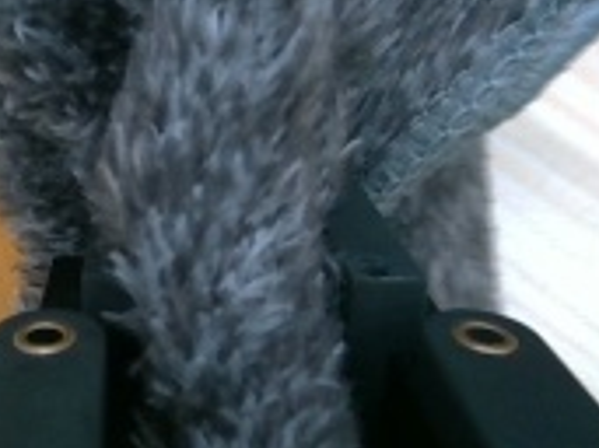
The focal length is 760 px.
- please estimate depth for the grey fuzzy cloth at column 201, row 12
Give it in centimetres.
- 7.4cm, roughly.
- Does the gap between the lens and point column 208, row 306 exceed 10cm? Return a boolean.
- false
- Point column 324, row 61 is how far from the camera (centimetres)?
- Point column 324, row 61 sits about 8.0cm away.
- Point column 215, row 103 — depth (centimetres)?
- I'd say 7.4cm.
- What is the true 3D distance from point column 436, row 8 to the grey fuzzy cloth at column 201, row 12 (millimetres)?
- About 39mm apart.
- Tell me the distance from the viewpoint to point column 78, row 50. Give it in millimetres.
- 80mm from the camera.
